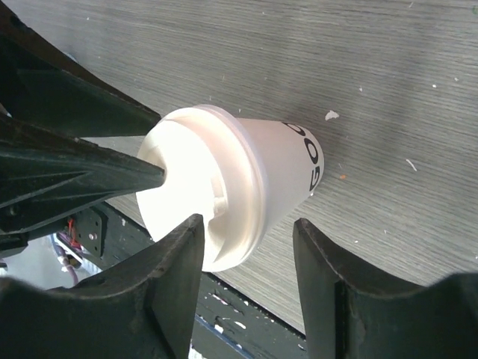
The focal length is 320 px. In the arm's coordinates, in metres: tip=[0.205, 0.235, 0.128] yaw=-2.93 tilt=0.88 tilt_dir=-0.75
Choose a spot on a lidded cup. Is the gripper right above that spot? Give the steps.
Lidded cup: pixel (263, 172)
Where the gripper would land: (260, 217)
Error right in the image ~ 0.000 m
Error up in the image ~ 0.023 m
Image right, in the arm's axes = (cos(yaw), sin(yaw)) = (cos(-2.93), sin(-2.93)) = (-0.978, -0.210)
Image up, in the arm's axes = (-sin(yaw), cos(yaw)) = (0.210, -0.978)
Move = error right * image right + error up * image up = 0.000 * (-0.978, -0.210) + 0.023 * (0.210, -0.978) = (0.005, -0.022) m
Goal = tip + move = (0.205, 0.235) + (0.005, -0.022) = (0.210, 0.213) m
Distance to move = sqrt(0.005**2 + (-0.022)**2) = 0.023 m
Lined up (within 0.02 m)? 0.023 >= 0.02, so no
